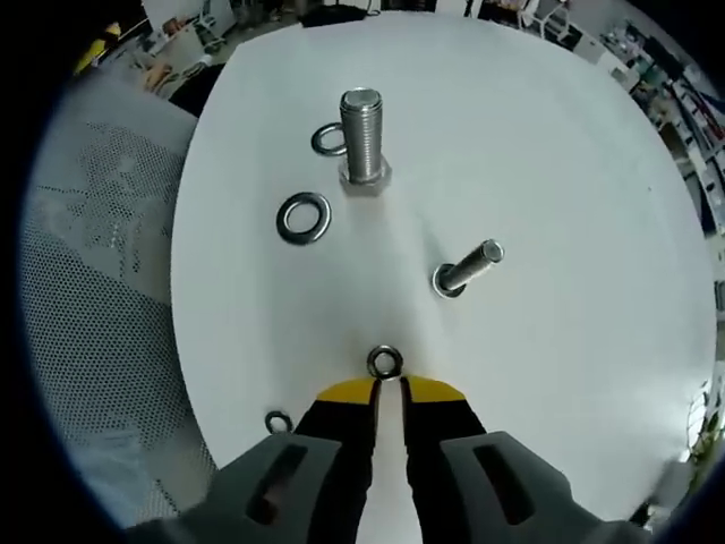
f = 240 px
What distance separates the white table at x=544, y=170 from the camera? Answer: approximately 16 cm
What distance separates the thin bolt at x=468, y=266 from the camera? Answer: approximately 9 cm
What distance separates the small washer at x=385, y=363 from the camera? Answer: approximately 13 cm
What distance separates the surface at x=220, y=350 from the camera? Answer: approximately 13 cm
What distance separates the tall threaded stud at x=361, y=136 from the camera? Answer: approximately 10 cm
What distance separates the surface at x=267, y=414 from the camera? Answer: approximately 12 cm
